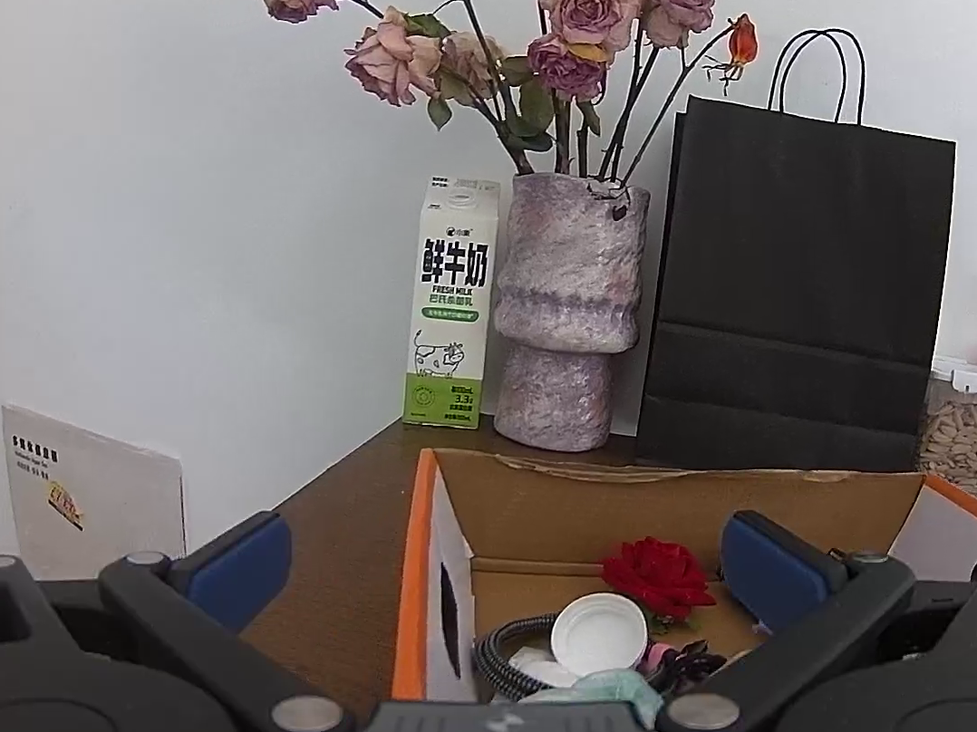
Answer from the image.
Would a ruler show the milk carton at (x=459, y=211) as wider than 3 cm? True or false? -> True.
How long would the milk carton at (x=459, y=211) be if I held it up to a ruler? (in cm) -> 23.0 cm.
what is distance of the cardboard box at (x=505, y=538) to the camera
(in cm) -> 36.8 cm.
